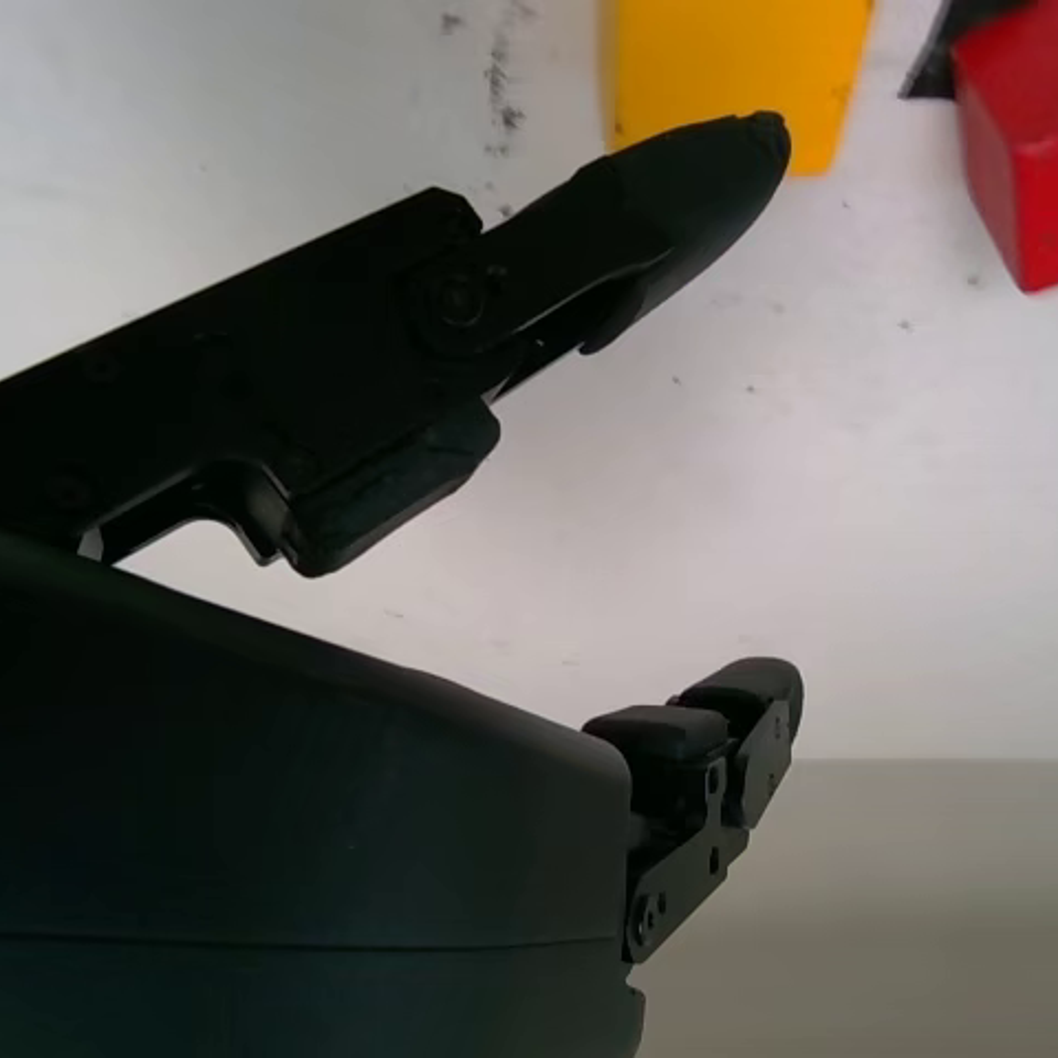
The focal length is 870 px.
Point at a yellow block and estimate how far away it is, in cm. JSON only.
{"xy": [735, 69], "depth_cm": 16.8}
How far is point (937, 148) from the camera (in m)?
0.239
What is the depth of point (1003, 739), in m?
0.667
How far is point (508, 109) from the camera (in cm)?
22.6
